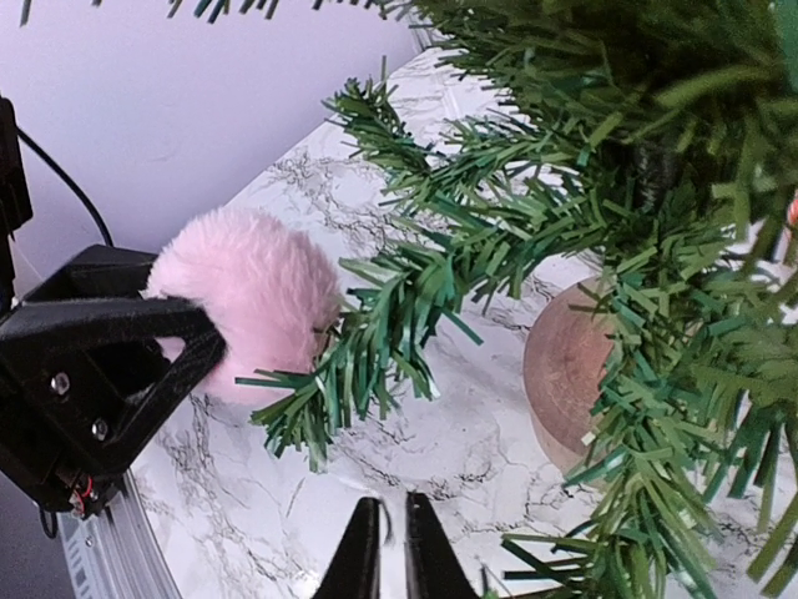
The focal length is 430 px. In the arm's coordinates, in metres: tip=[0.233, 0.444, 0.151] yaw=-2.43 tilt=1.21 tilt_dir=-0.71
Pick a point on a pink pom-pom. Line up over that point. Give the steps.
Pink pom-pom: pixel (264, 283)
Going straight down, the gripper lands at: (490, 562)
Gap right in the image ≈ -0.019 m
Gap up in the image ≈ 0.050 m
Image right, in the arm's axes = (cos(yaw), sin(yaw)) = (cos(-2.43), sin(-2.43)) = (-0.757, -0.653)
Image up, in the arm's axes = (-sin(yaw), cos(yaw)) = (0.653, -0.757)
Move = gap right × image right + gap up × image up = -0.019 × (-0.757, -0.653) + 0.050 × (0.653, -0.757) = (0.047, -0.025) m
Goal = tip + move = (0.233, 0.444) + (0.047, -0.025) = (0.280, 0.419) m
Distance to move = √(0.047² + (-0.025)²) = 0.053 m
Lined up before the move (within 0.02 m)? 0.053 ≥ 0.02, so no
